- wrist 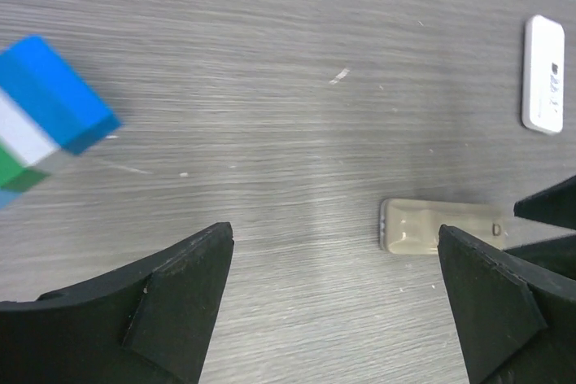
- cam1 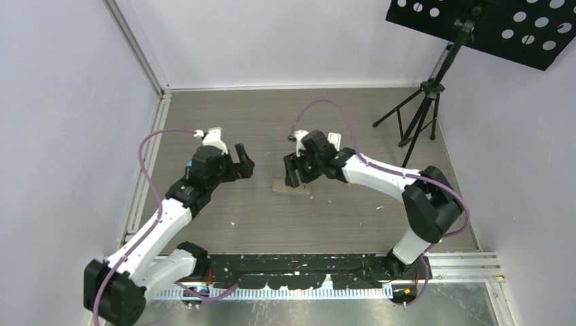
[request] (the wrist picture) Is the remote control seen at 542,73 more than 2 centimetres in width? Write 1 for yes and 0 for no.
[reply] 1
